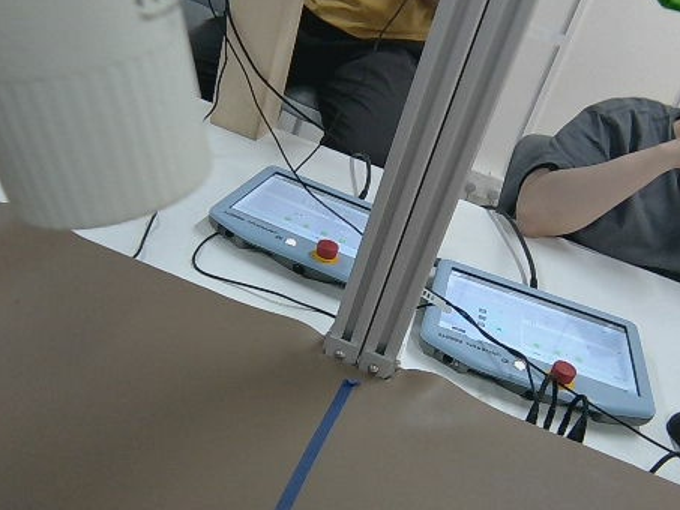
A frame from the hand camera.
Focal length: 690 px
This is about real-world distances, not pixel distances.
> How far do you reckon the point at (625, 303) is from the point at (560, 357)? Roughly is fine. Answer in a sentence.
The point at (560, 357) lies at a distance from the point at (625, 303) of about 304 mm.
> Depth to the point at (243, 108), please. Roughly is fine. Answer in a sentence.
The estimated depth of the point at (243, 108) from the camera is 1251 mm.
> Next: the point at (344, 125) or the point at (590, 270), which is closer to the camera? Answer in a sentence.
Between the point at (344, 125) and the point at (590, 270), the one more in the foreground is the point at (590, 270).
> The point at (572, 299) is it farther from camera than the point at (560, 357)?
Yes.
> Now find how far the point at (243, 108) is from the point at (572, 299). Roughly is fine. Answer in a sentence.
The point at (243, 108) lies at a distance from the point at (572, 299) of about 651 mm.
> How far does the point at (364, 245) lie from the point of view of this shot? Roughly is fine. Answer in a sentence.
The point at (364, 245) lies at roughly 567 mm from the camera.
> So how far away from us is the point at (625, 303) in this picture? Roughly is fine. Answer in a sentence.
In camera coordinates, the point at (625, 303) has a depth of 1103 mm.
